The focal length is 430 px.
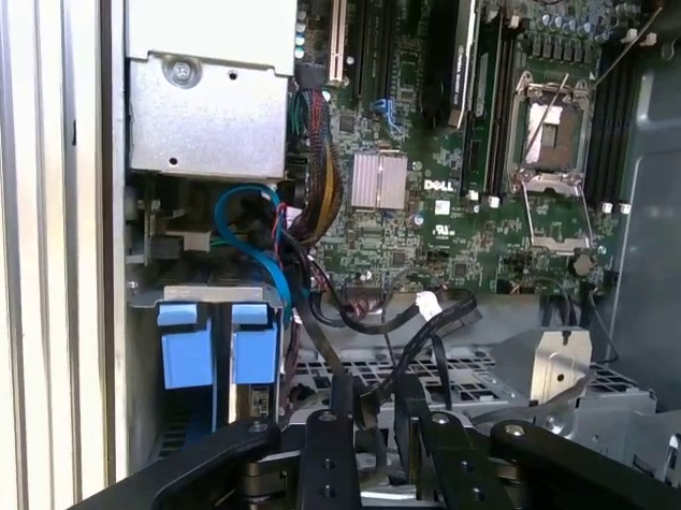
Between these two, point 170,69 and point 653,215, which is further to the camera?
point 653,215

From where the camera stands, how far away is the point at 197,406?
0.30m

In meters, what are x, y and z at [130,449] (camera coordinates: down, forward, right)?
(0.088, 0.190, -0.095)

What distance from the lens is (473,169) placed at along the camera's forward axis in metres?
0.34

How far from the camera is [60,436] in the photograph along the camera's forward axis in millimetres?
181

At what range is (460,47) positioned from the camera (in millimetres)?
270

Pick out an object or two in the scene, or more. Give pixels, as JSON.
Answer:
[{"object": "black disk wire", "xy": [367, 406]}]

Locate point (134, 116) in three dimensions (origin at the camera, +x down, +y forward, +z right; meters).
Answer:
(-0.055, 0.168, -0.082)

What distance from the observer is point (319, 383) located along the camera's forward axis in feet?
1.03

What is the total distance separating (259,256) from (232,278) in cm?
3.6

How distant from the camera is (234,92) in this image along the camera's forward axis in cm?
17.5

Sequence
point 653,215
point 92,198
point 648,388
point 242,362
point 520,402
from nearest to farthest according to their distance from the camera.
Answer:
point 92,198 → point 242,362 → point 520,402 → point 648,388 → point 653,215

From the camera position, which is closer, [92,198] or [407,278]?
[92,198]

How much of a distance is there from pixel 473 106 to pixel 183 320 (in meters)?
0.27

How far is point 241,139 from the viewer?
0.18m

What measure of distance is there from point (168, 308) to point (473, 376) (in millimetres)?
252

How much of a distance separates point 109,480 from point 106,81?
169 millimetres

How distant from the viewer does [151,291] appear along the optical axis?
0.20 m
